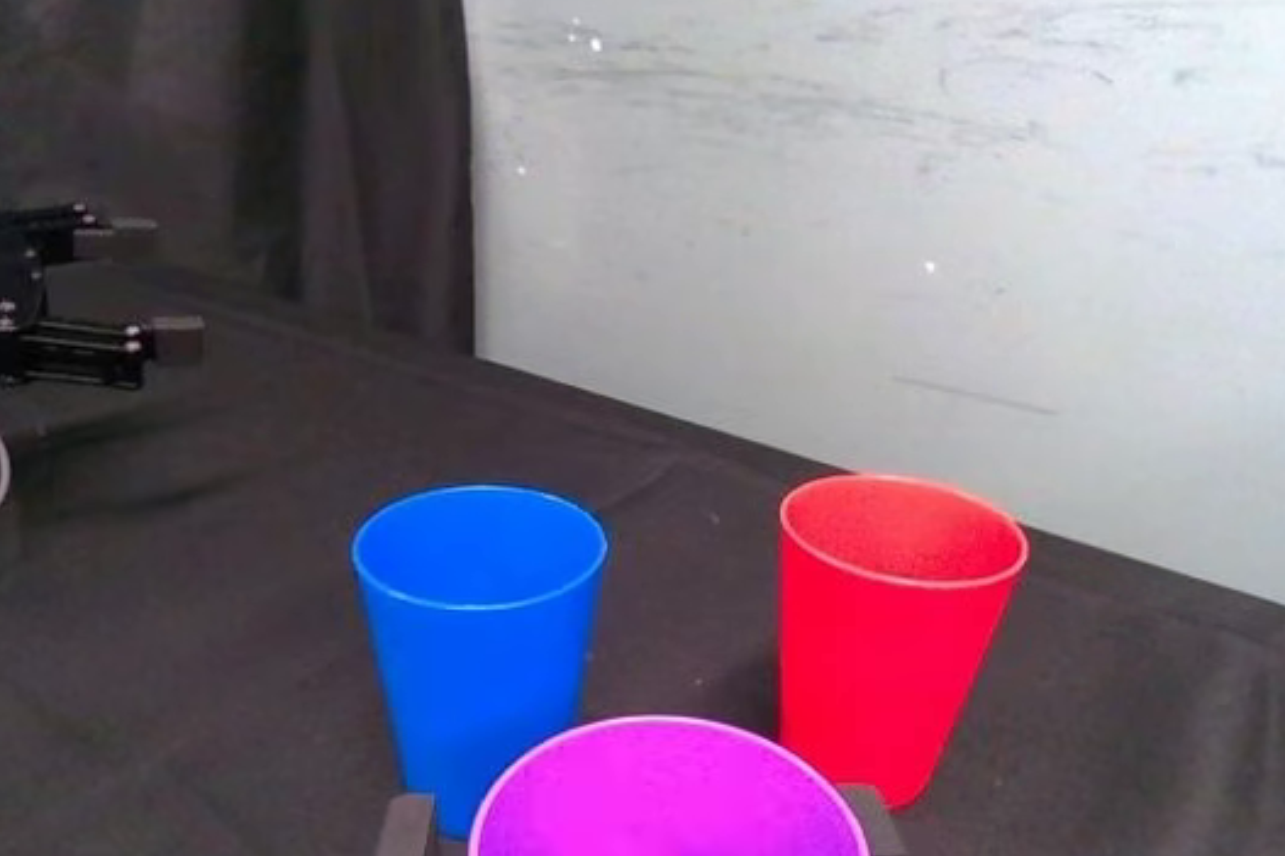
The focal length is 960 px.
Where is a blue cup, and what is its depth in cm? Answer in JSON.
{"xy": [479, 632], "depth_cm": 21.8}
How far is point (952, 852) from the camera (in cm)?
26.3
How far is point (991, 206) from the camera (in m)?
0.664
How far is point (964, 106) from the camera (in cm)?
65.4
